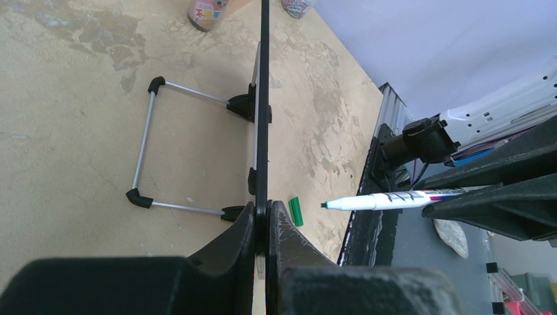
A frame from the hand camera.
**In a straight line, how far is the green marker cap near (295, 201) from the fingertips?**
263 mm

